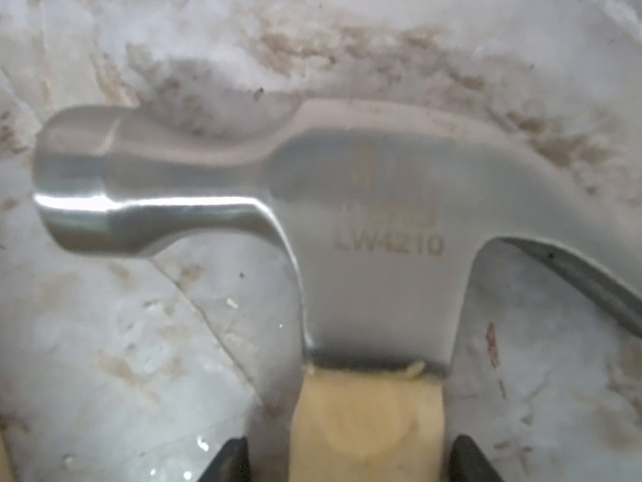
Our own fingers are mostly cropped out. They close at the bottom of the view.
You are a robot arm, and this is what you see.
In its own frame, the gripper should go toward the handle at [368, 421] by 0.3 centimeters to the right and 2.8 centimeters up.
